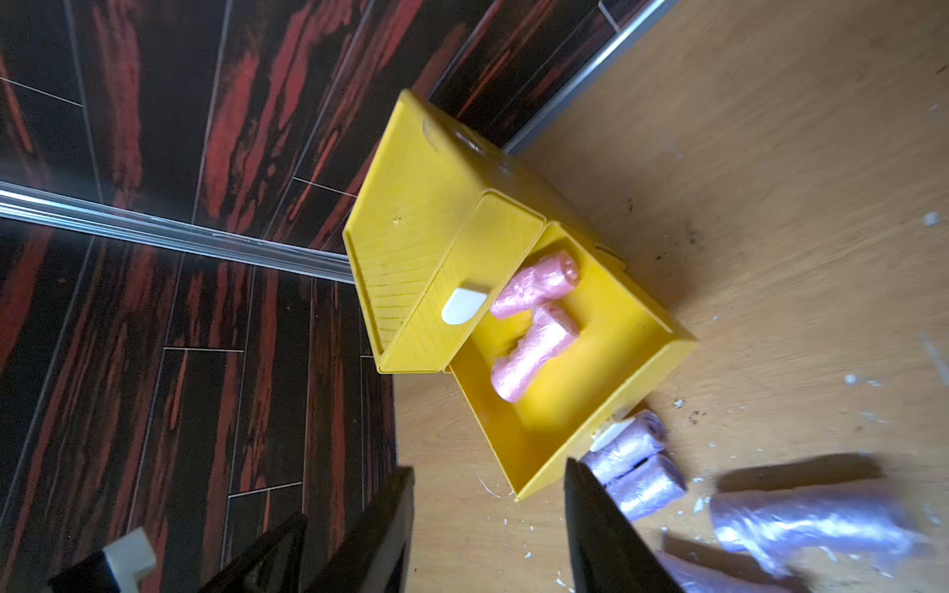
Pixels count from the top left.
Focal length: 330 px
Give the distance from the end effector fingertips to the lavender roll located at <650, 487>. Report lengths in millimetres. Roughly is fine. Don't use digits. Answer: two hundred seventy-six millimetres
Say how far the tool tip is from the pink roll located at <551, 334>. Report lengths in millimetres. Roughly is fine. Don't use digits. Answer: two hundred eighteen millimetres
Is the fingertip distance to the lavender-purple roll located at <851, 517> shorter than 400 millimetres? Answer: yes
